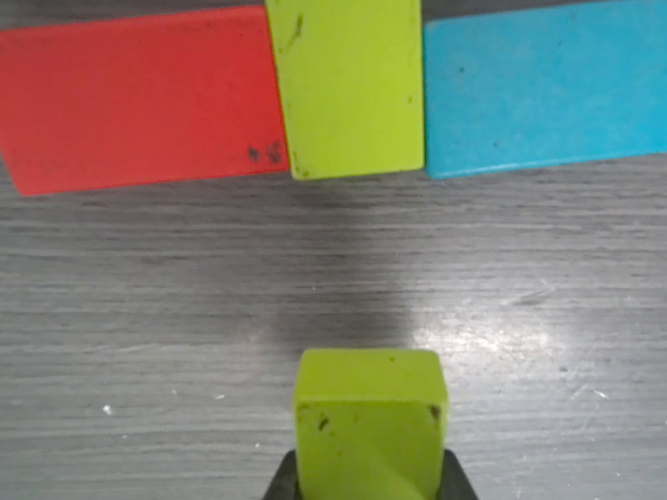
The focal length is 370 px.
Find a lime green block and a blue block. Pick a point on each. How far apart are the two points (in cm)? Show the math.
Lime green block: at (391, 447), depth: about 7.4 cm
Blue block: at (572, 82), depth: about 7.9 cm
Gap across the image: about 8.0 cm
Depth gap = 7.9 - 7.4 = 0.5 cm
Straight-line distance = sqrt(gap across the image^2 + depth gap^2) = sqrt(8.0^2 + 0.5^2) = 8.0 cm
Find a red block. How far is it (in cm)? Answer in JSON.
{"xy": [125, 101], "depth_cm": 7.7}
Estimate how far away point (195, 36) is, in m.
0.074
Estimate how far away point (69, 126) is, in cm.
7.8
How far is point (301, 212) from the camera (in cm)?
9.9
